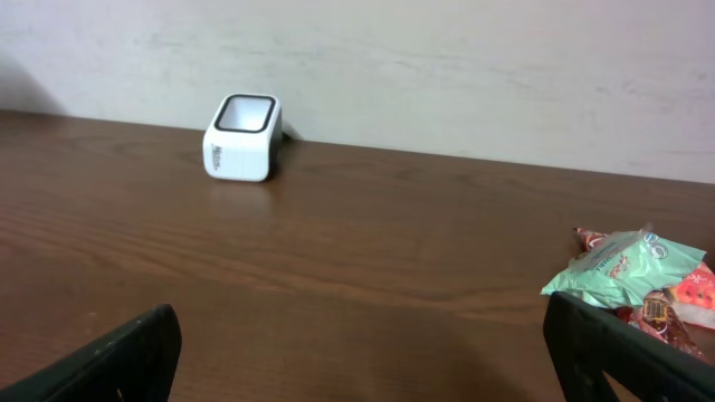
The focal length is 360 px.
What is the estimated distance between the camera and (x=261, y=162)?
1.540 ft

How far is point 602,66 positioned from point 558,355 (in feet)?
1.80

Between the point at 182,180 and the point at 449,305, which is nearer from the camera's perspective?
the point at 449,305

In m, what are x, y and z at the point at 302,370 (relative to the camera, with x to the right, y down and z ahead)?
(-0.038, 0.124, 0.262)

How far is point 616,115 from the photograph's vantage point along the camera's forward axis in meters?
0.53

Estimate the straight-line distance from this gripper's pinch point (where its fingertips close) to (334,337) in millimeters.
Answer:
207

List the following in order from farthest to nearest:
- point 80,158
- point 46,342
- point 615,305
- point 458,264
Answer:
1. point 80,158
2. point 458,264
3. point 615,305
4. point 46,342

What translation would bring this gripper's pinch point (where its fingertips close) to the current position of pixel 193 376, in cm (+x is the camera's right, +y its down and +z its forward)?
(-11.3, 9.0, 15.8)

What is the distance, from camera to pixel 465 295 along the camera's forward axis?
333 mm

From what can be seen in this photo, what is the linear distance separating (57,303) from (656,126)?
2.469 ft

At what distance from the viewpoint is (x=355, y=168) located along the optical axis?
1.782ft

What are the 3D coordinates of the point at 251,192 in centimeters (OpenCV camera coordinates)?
(-13.2, -0.9, 46.8)

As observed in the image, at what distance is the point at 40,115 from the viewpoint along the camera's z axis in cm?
65.7

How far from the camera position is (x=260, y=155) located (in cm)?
46.6

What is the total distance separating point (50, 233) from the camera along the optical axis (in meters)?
0.38

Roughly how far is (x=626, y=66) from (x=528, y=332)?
41.9cm

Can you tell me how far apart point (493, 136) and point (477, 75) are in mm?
100

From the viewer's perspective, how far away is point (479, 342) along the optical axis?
0.29m

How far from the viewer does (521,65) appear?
51.1 cm

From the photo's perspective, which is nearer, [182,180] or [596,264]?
[596,264]

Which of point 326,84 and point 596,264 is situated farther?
point 326,84

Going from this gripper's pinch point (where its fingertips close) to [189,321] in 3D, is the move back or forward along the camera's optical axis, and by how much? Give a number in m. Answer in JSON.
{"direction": "forward", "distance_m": 0.199}

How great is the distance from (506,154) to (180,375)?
0.53 m

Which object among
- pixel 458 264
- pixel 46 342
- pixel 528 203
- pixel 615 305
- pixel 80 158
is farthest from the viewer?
pixel 80 158

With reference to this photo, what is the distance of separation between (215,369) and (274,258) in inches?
4.85

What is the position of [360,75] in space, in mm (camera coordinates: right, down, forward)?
(9, -189, 552)

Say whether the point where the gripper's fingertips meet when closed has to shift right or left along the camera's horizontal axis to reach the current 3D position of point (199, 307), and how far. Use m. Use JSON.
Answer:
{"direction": "left", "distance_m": 0.131}
